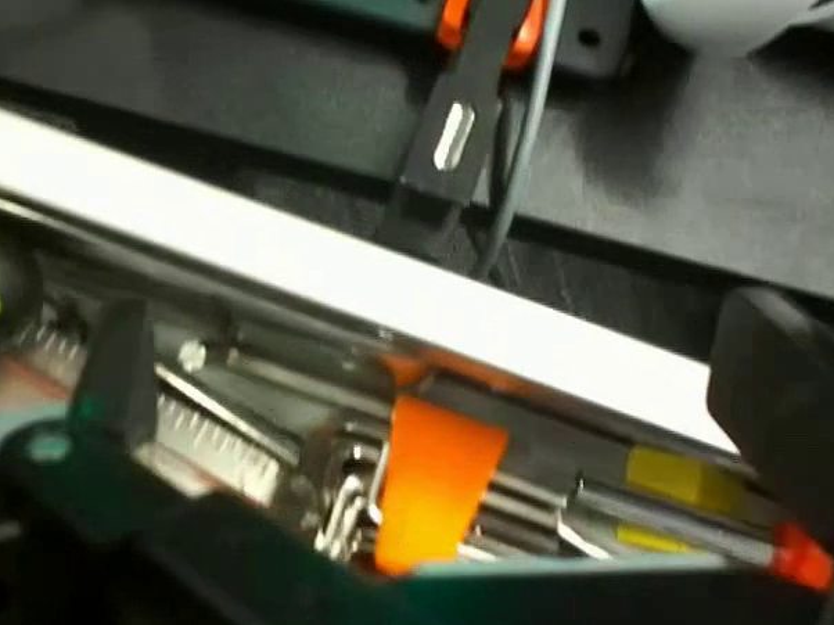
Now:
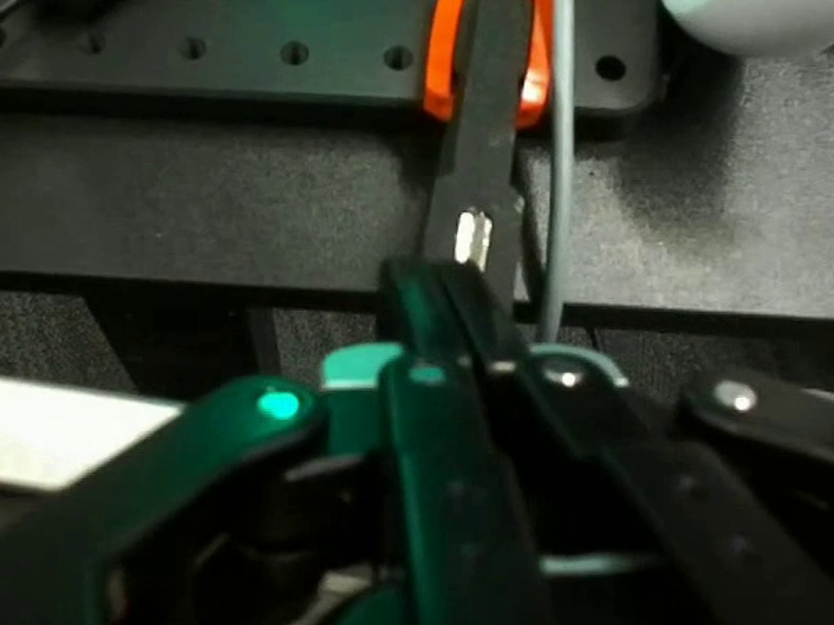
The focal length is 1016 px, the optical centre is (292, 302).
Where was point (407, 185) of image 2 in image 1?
[411, 97]
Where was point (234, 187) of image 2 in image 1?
[272, 70]
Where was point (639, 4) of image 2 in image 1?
out of view
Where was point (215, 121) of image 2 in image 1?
[266, 15]
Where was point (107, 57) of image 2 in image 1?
out of view
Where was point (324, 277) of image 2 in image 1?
[331, 153]
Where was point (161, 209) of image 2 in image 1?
[209, 74]
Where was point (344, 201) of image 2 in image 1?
[358, 99]
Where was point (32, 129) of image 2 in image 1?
out of view
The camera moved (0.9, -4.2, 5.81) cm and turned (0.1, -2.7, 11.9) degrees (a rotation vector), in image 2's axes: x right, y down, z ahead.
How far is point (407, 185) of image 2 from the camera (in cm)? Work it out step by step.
Same point in image 1: (411, 97)
Lens distortion: small
Corrected for the turn = (411, 97) rotated by (-0.1, 2.7, -11.9) degrees = (414, 72)
Disparity in y = 72 - 185 = -113 px
Pixels from centre = 72 - 302 = -230 px
Depth = (focal length * move down - pixels from centre * move ahead) / disparity = (1016 * (-4.2) - (-230) * 5.81) / (-113) = (-4267.2 - (-1336.3)) / (-113) = -2930.9 / (-113) = 25.9 cm
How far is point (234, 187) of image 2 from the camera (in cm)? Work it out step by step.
Same point in image 1: (272, 70)
Lens distortion: small
Corrected for the turn = (272, 70) rotated by (-0.1, 2.7, -11.9) degrees = (272, 76)
Disparity in y = 76 - 187 = -111 px
Pixels from centre = 76 - 302 = -226 px
Depth = (focal length * move down - pixels from centre * move ahead) / disparity = (1016 * (-4.2) - (-226) * 5.81) / (-111) = (-4267.2 - (-1313.06)) / (-111) = -2954.14 / (-111) = 26.6 cm
